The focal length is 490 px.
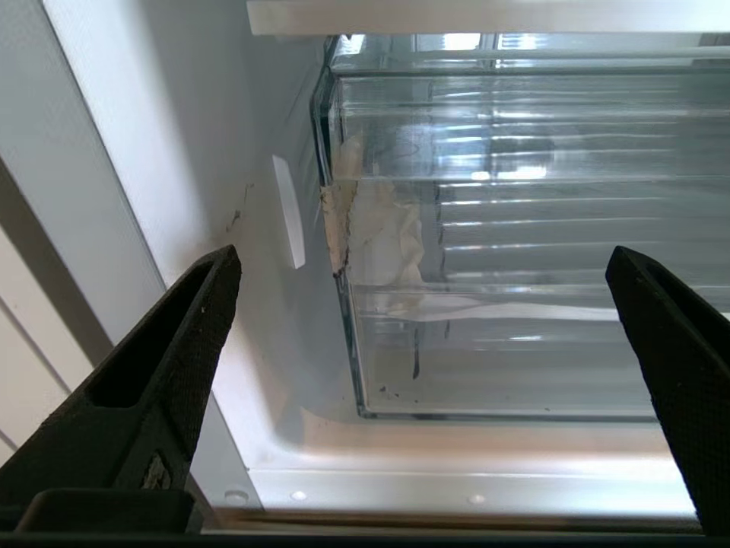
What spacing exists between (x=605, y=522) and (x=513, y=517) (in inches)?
1.87

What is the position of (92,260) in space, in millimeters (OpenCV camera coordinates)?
(-83, -4, 154)

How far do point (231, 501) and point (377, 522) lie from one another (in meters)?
0.074

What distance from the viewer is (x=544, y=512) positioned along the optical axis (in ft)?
0.799

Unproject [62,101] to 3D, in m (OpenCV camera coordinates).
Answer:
(-0.074, -0.042, 0.123)

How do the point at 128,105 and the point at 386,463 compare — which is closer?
the point at 128,105

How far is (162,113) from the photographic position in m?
0.125

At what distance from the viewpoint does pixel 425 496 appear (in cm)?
24.0

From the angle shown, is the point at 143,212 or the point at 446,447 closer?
the point at 143,212

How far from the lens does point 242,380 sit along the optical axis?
7.91 inches

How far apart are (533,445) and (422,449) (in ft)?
0.168

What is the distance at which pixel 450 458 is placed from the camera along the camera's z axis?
0.230m

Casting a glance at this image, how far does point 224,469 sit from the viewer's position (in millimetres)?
235

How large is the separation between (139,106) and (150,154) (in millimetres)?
13

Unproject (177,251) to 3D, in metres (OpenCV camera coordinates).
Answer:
(-0.055, -0.007, 0.148)

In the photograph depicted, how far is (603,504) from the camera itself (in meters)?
0.237

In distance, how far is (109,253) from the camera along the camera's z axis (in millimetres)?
153

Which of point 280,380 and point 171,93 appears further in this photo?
point 280,380

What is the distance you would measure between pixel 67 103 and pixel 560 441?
0.737ft

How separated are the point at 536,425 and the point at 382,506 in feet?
0.283

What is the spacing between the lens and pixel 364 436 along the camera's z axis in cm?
23.2
